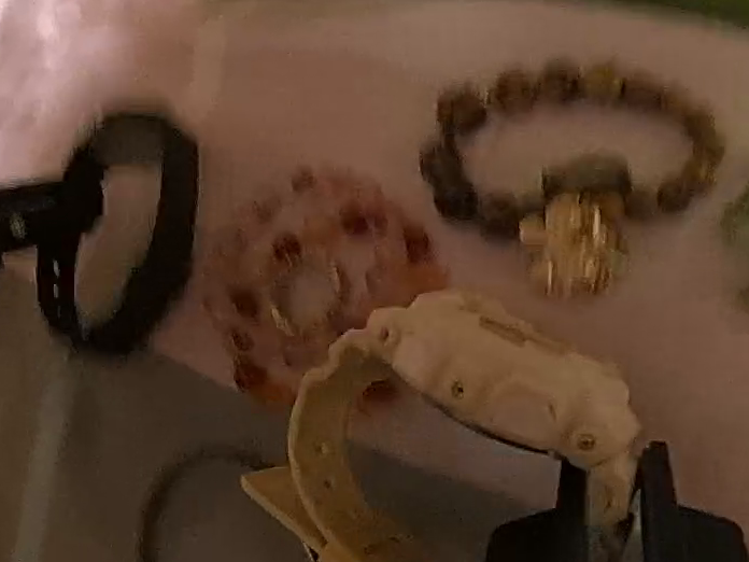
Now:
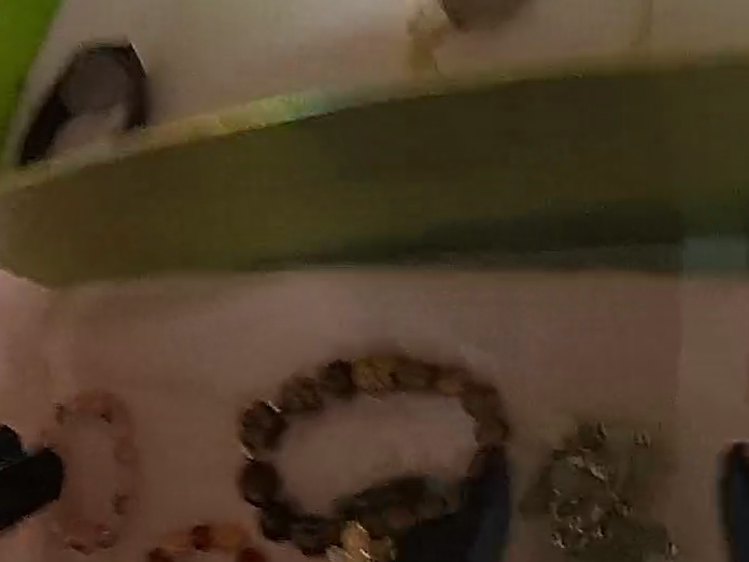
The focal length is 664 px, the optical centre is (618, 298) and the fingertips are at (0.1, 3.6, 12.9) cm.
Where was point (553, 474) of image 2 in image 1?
out of view
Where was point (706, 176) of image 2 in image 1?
out of view
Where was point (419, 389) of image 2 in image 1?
[642, 103]
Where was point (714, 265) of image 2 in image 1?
out of view
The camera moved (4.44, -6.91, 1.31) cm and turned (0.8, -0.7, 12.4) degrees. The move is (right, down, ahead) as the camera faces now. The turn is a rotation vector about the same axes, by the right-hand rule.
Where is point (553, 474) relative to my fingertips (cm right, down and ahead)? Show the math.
Same point in image 1: out of view, so can't triangulate
Depth by eye ≈ 14.2 cm
Right of the camera = (x - centre x) * depth / focal length = (553 - 618) * 14.2 / 664 = -1.4 cm
Down from the camera = (y - centre y) * depth / focal length = (474 - 298) * 14.2 / 664 = 3.8 cm
From the fingertips = (right, down, depth) - fingertips = (-1.4, 3.8, 14.2) - (0.1, 3.6, 12.9) = (-1.5, 0.2, 1.3) cm
Would the fingertips close on that exact spot? maybe
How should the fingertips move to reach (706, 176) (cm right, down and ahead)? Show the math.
Same point in image 1: out of view, so can't triangulate
Depth by eye ≈ 12.6 cm
Right of the camera = (x - centre x) * depth / focal length = (706 - 618) * 12.6 / 664 = 1.7 cm
Down from the camera = (y - centre y) * depth / focal length = (176 - 298) * 12.6 / 664 = -2.3 cm
From the fingertips = (right, down, depth) - fingertips = (1.7, -2.3, 12.6) - (0.1, 3.6, 12.9) = (1.6, -5.9, -0.3) cm
Would the fingertips close on that exact spot? no
